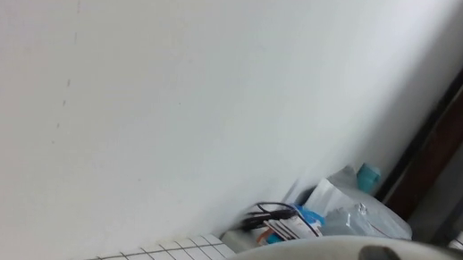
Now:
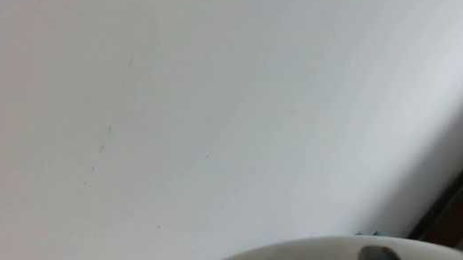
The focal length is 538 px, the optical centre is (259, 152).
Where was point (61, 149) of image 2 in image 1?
[20, 109]
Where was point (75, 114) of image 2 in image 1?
[29, 71]
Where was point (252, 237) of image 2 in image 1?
[238, 181]
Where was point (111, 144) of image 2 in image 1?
[74, 99]
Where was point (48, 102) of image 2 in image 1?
out of view
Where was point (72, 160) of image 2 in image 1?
[35, 120]
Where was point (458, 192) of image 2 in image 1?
[442, 116]
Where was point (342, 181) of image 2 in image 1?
[324, 116]
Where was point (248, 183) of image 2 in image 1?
[227, 127]
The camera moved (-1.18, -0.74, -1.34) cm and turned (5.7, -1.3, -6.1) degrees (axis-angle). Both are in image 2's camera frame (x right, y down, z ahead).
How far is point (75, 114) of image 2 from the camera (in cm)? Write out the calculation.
Match in image 1: (29, 71)
Lens distortion: small
Without the rotation = (29, 71) rotated by (-5.7, 1.3, 6.1) degrees = (53, 103)
Disparity in x = 53 − 75 = -22 px
Pixels from centre = 53 − 259 = -206 px
Depth = (focal length × move right − pixels from centre × move ahead) / disparity = (538 × (-1.18) − (-206) × (-1.34)) / (-22) = (-634.84 − 276.04) / (-22) = -910.88 / (-22) = 41.4 cm
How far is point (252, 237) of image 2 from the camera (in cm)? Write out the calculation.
Match in image 1: (238, 181)
Lens distortion: small
Without the rotation = (238, 181) rotated by (-5.7, 1.3, 6.1) degrees = (244, 233)
Disparity in x = 244 − 252 = -8 px, too small to triangulate
Depth ≈ 82.1 cm
